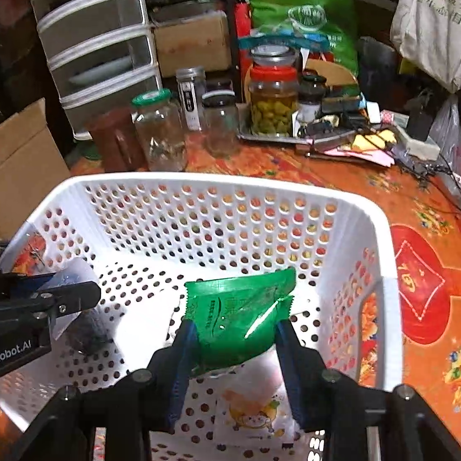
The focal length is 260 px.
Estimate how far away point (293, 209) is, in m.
0.193
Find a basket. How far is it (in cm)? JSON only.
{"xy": [149, 232], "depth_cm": 26.3}
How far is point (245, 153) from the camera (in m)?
0.442
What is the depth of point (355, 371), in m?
0.132
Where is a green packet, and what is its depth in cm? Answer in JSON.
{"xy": [237, 313], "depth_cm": 12.8}
